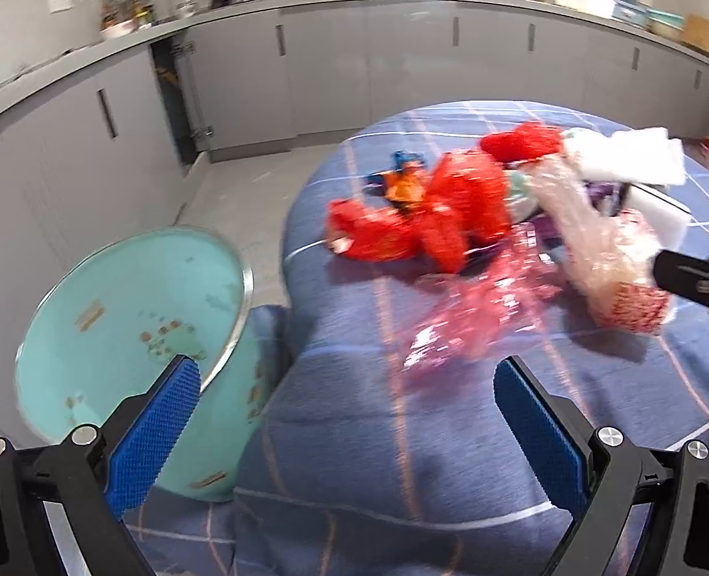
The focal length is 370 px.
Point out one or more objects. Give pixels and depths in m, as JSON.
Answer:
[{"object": "mint-green round bin", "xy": [125, 337], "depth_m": 0.345}]

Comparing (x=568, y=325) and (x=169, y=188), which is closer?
(x=568, y=325)

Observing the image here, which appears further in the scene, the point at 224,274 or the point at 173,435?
the point at 224,274

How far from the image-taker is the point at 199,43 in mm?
1288

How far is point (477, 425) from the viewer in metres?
0.150

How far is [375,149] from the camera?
0.355 metres

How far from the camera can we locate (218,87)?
1.463 m

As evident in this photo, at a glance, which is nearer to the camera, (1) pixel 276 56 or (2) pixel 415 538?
(2) pixel 415 538

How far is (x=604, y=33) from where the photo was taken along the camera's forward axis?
1.323m

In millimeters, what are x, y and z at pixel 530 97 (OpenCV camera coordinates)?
(960, -1006, 1626)

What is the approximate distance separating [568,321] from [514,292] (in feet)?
0.135

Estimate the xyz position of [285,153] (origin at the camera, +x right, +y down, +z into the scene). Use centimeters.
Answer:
(-34.9, -67.7, 174.7)

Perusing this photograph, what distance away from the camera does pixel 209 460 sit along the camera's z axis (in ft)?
0.798

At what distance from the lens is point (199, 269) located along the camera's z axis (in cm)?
32.8

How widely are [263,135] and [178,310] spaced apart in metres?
1.544

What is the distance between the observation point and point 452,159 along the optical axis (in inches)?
8.26

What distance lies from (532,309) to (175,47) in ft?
5.906

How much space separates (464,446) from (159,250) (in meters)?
0.311
